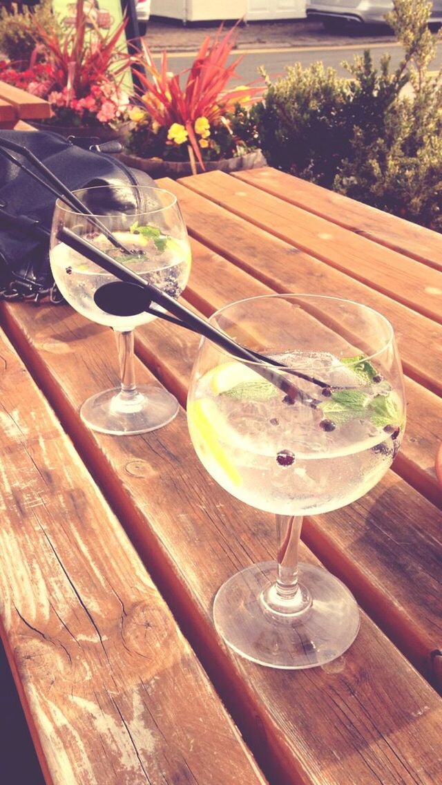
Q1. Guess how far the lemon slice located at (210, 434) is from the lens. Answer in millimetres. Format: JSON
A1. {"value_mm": 605}

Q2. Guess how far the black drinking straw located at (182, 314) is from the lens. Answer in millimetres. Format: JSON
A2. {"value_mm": 570}

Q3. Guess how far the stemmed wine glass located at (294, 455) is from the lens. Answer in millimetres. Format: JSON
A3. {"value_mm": 585}

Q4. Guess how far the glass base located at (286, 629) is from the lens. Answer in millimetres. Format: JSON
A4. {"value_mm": 661}

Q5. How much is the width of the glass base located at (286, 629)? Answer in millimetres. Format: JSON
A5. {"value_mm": 82}

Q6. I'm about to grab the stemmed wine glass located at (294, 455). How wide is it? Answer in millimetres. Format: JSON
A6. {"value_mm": 103}

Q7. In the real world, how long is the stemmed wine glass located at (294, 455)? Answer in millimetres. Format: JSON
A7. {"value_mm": 191}

